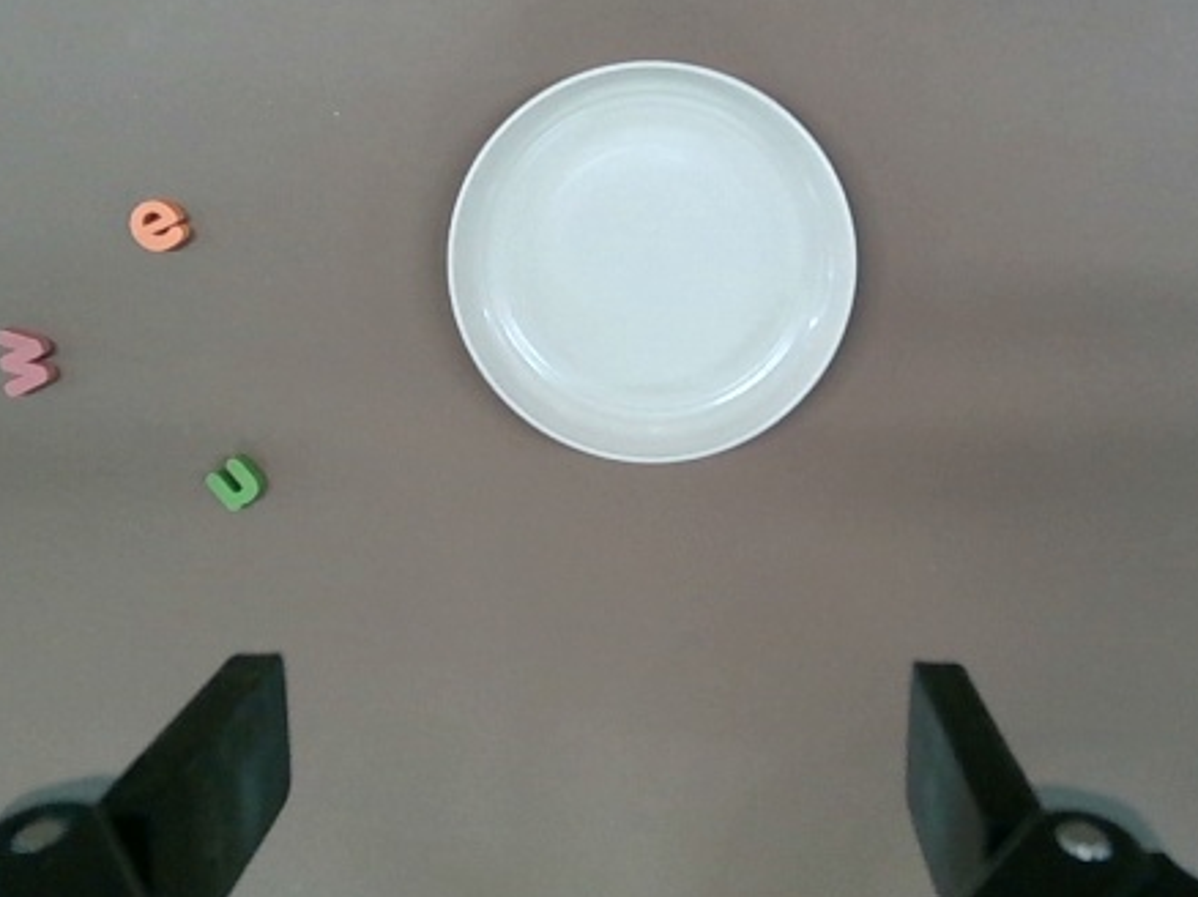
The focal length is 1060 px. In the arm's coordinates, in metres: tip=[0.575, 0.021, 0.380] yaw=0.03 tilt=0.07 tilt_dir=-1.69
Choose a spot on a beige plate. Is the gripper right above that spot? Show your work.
Beige plate: pixel (652, 258)
Where the gripper would land: (655, 278)
Gap right in the image ≈ -0.002 m
Gap up in the image ≈ 0.010 m
Image right, in the arm's axes = (cos(yaw), sin(yaw)) = (cos(0.03), sin(0.03)) = (1.000, 0.030)
Image up, in the arm's axes = (-sin(yaw), cos(yaw)) = (-0.030, 1.000)
Move = gap right · image right + gap up · image up = -0.002 · (1.000, 0.030) + 0.010 · (-0.030, 1.000) = (-0.002, 0.010) m
Target = tip + move = (0.575, 0.021) + (-0.002, 0.010) = (0.573, 0.031) m
Distance to move = √((-0.002)² + 0.010²) = 0.010 m
Lined up (within 0.02 m)? 0.010 < 0.02, so yes
